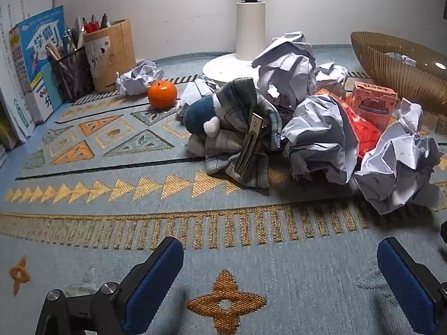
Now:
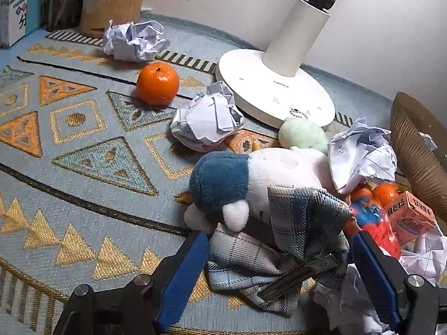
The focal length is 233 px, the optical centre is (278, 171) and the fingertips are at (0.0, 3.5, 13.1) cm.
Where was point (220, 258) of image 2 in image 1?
[210, 154]
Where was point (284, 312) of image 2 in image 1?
[260, 186]
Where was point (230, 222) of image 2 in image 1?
[209, 130]
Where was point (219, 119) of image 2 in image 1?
[201, 90]
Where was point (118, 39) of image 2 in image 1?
[126, 81]
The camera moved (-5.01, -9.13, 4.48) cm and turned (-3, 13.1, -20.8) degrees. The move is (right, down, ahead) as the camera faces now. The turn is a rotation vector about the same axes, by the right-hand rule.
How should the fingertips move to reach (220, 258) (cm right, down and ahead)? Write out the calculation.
In image 1: (210, 154)
Lens distortion: small
Corrected for the turn = (210, 154) rotated by (3, -13.1, 20.8) degrees = (162, 104)
Disparity in y = 104 - 258 = -154 px
Pixels from centre = 104 - 171 = -67 px
Depth = (focal length * move down - pixels from centre * move ahead) / disparity = (233 * (-9.13) - (-67) * 4.48) / (-154) = (-2127.29 - (-300.16)) / (-154) = -1827.13 / (-154) = 11.9 cm
Right of the camera: about -3.2 cm
Down from the camera: about 4.8 cm
Offset = (right, down, depth) - fingertips = (-3.2, 4.8, 11.9) - (0.0, 3.5, 13.1) = (-3.2, 1.3, -1.2) cm
Between the fingers? maybe
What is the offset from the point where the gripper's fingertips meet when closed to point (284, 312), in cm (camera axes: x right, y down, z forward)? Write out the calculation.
In image 1: (260, 186)
Lens distortion: too large to triangulate
Depth: about 12.3 cm
Right of the camera: about 0.4 cm
Down from the camera: about 8.5 cm
Offset = (right, down, depth) - fingertips = (0.4, 8.5, 12.3) - (0.0, 3.5, 13.1) = (0.4, 5.0, -0.8) cm
Between the fingers? no
